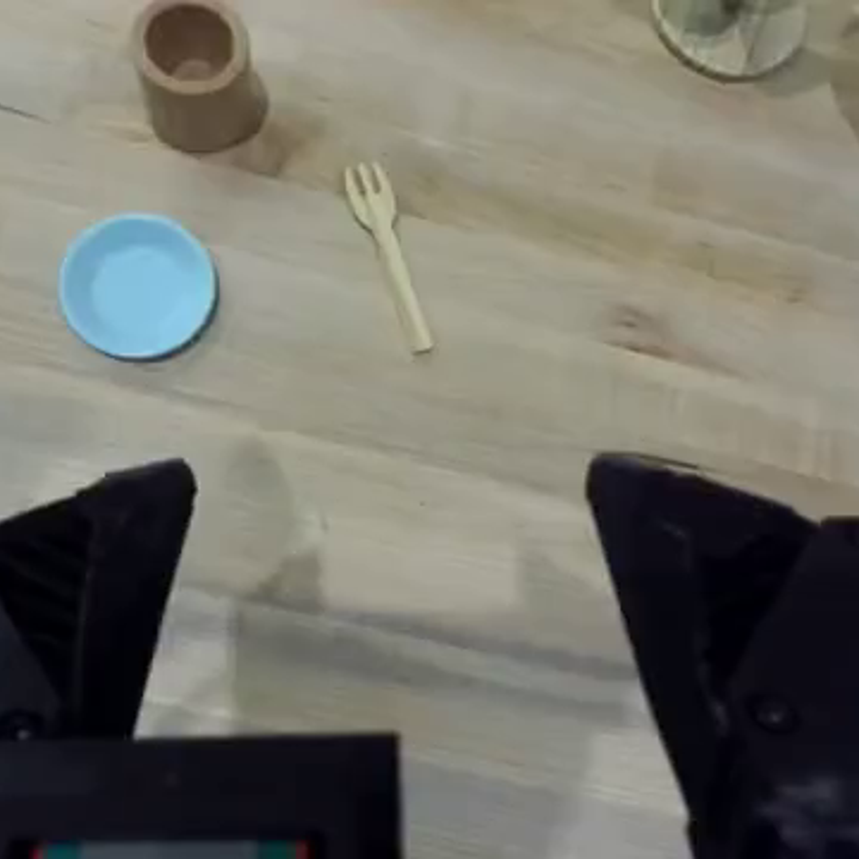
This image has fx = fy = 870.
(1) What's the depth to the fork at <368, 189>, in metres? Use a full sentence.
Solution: The fork at <368, 189> has a depth from the camera of 0.485 metres.
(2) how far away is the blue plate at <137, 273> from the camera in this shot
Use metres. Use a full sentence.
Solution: Measured from the camera, the blue plate at <137, 273> is 0.458 metres away.
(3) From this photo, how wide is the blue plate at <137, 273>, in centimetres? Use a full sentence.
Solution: Width-wise, the blue plate at <137, 273> comes in at 7.8 centimetres.
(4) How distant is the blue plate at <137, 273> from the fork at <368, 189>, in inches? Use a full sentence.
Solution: Measured in 3D, the distance from the fork at <368, 189> to the blue plate at <137, 273> is 5.3 inches.
